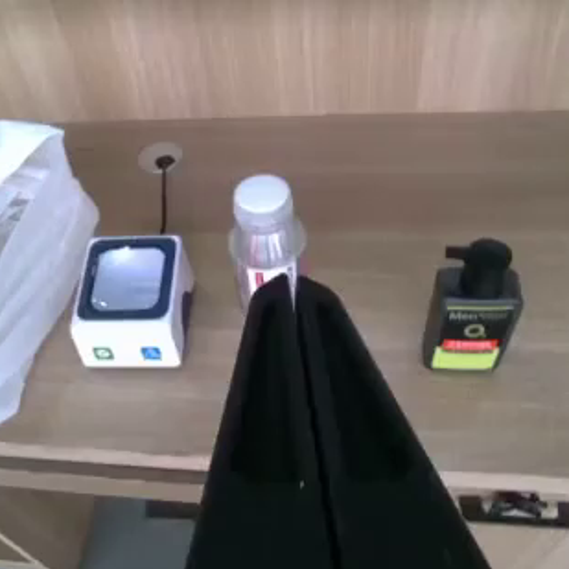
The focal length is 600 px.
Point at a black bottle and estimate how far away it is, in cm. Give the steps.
Pixel: (468, 313)
Edge pixels: (433, 298), (519, 316)
Apparent span = √((519 - 433)² + (316 - 298)²) = 88 px
Physical span ≈ 6.5 cm
Distance = focal length · physical span / apparent span = 600 · 6.5 / 88 = 44.3 cm
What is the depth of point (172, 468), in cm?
53.5
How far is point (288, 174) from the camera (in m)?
0.70
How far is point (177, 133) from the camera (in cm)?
77.0
